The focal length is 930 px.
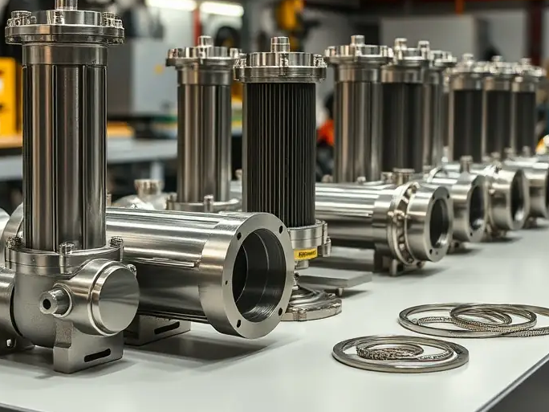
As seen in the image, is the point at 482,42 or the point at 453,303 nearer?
the point at 453,303

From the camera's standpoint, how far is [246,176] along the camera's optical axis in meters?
1.33

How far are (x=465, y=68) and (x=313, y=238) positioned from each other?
110cm

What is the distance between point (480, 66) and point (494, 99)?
172 millimetres

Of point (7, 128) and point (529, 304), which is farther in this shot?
point (7, 128)

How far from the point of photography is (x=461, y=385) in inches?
37.6

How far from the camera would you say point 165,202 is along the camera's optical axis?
1.61 metres

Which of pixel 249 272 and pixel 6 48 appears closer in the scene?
pixel 249 272

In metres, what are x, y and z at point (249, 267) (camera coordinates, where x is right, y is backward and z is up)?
(-0.03, -1.14, -0.08)

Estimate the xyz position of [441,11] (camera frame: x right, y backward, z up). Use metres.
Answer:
(2.04, -11.24, 2.37)

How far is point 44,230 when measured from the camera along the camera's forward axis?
1.03 metres

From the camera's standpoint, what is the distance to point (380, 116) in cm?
178

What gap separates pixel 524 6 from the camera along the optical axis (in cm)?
1056

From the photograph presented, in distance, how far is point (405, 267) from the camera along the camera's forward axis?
63.1 inches

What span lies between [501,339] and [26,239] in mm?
581

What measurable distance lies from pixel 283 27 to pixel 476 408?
7531 mm

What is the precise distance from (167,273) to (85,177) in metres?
0.14

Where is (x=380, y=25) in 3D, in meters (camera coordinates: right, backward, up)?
(1.27, -10.99, 2.15)

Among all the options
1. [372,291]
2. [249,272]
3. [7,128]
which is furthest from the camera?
[7,128]

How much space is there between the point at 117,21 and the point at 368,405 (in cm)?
50

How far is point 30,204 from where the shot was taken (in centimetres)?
104

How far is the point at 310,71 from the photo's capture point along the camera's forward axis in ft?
4.15

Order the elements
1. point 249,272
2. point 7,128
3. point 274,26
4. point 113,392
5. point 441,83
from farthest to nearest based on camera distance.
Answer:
point 274,26 → point 7,128 → point 441,83 → point 249,272 → point 113,392
